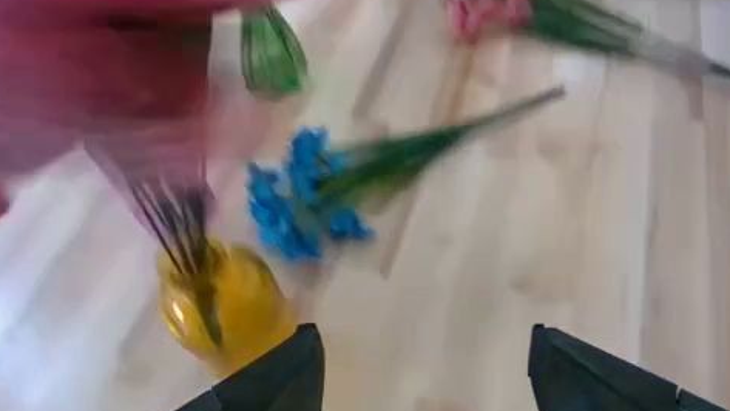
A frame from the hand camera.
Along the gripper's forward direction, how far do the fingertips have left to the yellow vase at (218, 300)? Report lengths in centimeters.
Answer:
around 14.3 centimeters
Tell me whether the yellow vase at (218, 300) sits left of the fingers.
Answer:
yep
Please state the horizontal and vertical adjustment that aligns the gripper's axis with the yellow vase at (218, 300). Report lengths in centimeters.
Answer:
left by 9.8 centimeters, then down by 5.5 centimeters
